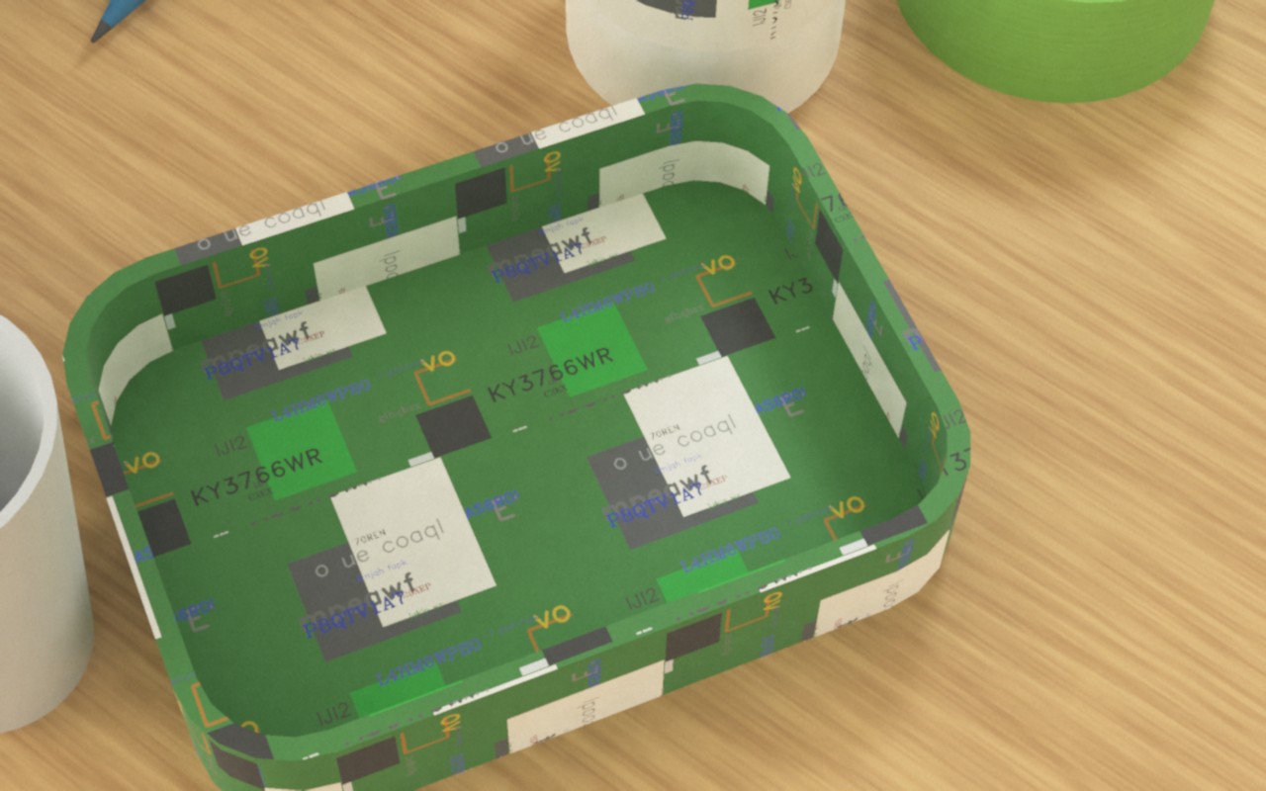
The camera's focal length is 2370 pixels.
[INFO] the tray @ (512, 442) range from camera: 67.6cm
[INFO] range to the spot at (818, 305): 70.2cm
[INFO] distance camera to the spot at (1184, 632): 65.1cm
